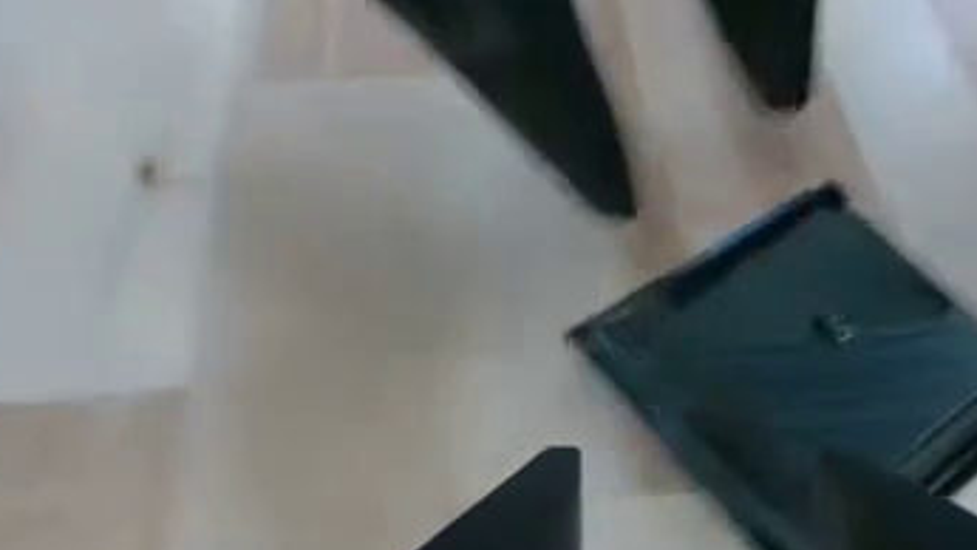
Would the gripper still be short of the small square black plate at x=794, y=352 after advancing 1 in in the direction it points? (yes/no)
Yes
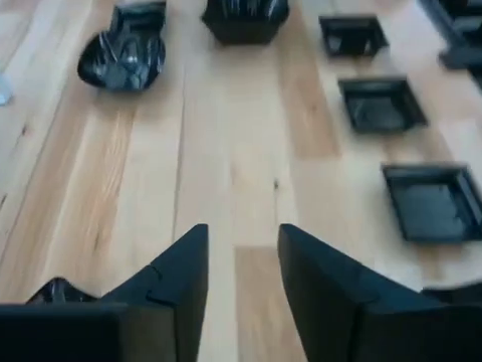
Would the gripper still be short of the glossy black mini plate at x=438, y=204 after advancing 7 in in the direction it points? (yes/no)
No
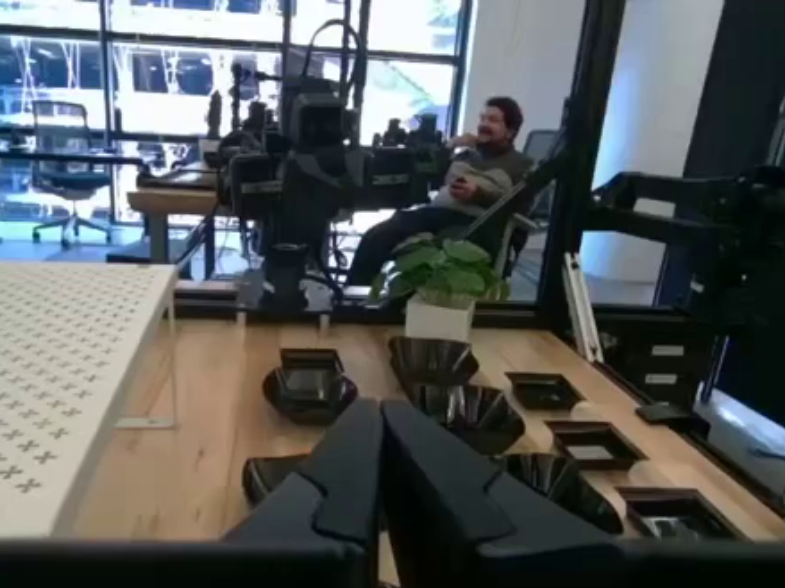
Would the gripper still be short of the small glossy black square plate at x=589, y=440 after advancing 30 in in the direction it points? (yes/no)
No
